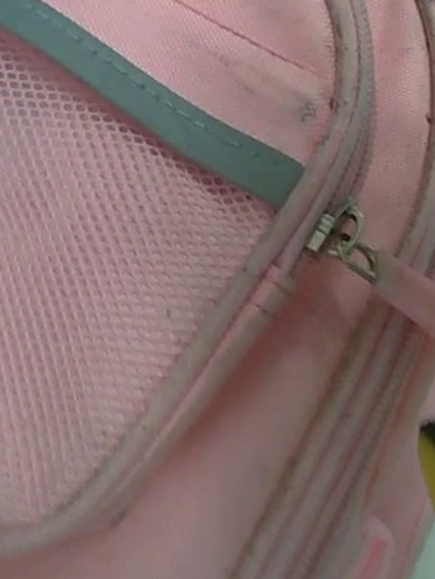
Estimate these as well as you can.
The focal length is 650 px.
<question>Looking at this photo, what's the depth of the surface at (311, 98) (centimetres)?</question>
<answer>12.9 cm</answer>
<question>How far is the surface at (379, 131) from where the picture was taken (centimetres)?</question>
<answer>13.7 cm</answer>
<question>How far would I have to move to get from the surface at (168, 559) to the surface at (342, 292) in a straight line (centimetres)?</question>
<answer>6.3 cm</answer>
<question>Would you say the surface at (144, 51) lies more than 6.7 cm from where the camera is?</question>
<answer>yes</answer>
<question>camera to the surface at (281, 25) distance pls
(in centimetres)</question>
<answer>13.4 cm</answer>
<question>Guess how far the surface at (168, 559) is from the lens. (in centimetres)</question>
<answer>13.3 cm</answer>
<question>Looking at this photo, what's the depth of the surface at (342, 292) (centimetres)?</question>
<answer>13.5 cm</answer>
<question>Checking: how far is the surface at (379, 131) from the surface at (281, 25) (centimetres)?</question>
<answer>3.1 cm</answer>
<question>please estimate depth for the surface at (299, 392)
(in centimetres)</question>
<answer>13.6 cm</answer>
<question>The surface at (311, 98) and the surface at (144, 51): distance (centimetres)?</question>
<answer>3.6 cm</answer>
